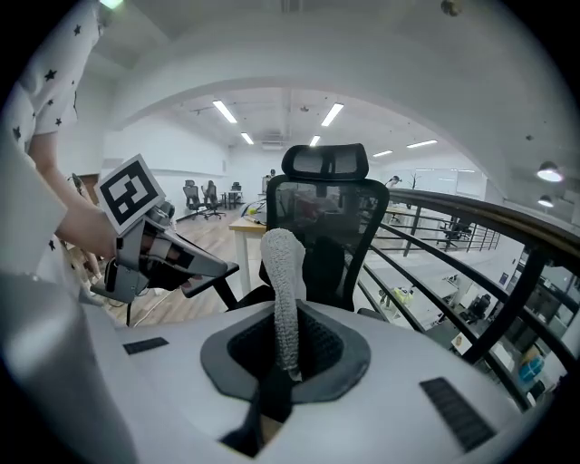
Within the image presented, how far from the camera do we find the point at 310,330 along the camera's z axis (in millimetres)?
76

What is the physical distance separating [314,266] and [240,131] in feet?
18.252

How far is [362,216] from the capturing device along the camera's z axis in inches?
18.61

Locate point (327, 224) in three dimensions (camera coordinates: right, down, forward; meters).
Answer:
(0.139, -0.039, 0.532)

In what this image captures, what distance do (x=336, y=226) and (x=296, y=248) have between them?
1.410 ft

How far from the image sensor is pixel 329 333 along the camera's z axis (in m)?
0.062

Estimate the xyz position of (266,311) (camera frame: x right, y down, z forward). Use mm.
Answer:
(-17, 52, 84)

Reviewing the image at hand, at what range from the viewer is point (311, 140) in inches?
182.23

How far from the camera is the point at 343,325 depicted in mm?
64

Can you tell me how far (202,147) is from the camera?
362.8 cm

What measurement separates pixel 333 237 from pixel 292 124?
4627 millimetres

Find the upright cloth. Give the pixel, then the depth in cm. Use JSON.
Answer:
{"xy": [285, 280], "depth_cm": 9.8}

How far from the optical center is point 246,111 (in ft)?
9.188

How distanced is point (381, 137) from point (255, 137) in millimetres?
4583

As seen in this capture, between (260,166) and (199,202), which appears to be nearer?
(199,202)

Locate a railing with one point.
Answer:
(471, 217)

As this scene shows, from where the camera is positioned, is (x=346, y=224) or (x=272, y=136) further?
(x=272, y=136)

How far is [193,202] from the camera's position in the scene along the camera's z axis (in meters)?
3.453

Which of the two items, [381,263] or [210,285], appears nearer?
[210,285]
